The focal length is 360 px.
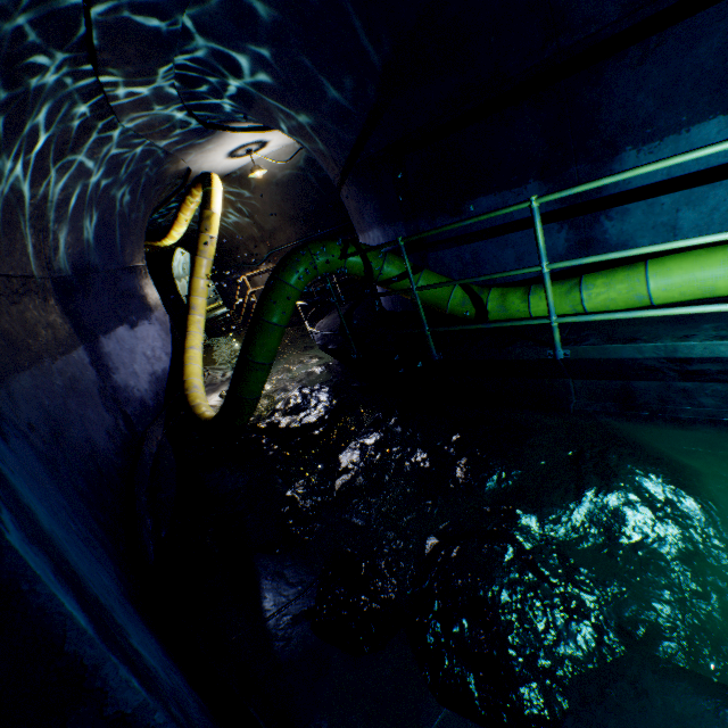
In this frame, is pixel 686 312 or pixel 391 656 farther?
pixel 686 312

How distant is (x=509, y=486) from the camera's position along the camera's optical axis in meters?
3.00

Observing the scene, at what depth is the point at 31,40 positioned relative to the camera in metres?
2.98

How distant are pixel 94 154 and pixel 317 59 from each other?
358 centimetres

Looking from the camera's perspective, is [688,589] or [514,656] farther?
[688,589]

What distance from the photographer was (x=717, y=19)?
262 centimetres

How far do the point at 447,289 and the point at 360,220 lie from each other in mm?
2219

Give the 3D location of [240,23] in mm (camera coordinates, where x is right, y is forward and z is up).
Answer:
(-1250, 3686, 3449)

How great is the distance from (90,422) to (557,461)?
4.94m

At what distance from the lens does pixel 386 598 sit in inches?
96.3

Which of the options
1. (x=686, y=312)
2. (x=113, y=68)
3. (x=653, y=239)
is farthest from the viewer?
(x=113, y=68)

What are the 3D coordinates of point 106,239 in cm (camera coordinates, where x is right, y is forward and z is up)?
(-450, 636, 217)

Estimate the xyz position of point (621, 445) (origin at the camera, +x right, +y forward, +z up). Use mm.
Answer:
(2028, 2865, -640)

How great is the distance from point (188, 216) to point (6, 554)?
11577mm

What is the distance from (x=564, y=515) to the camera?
258 cm

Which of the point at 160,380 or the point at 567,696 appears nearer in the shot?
the point at 567,696

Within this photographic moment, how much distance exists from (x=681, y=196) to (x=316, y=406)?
472 centimetres

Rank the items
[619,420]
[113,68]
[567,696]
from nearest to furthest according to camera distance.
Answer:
[567,696] < [619,420] < [113,68]

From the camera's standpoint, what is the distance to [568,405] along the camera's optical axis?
349 centimetres

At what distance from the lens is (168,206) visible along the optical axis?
10547 millimetres

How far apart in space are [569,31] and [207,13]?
3342mm

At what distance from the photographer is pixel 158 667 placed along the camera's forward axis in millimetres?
1106

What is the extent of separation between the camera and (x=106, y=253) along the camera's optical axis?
6375 millimetres
